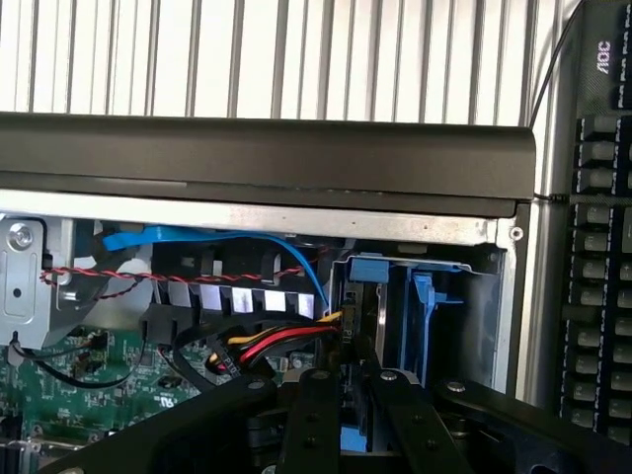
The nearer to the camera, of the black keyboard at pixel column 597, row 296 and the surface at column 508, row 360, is the surface at column 508, row 360.
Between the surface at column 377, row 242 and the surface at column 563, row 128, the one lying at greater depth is the surface at column 563, row 128.
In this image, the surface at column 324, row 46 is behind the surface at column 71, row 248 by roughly 15.6 cm.
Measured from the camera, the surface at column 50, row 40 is 36.9 cm away.
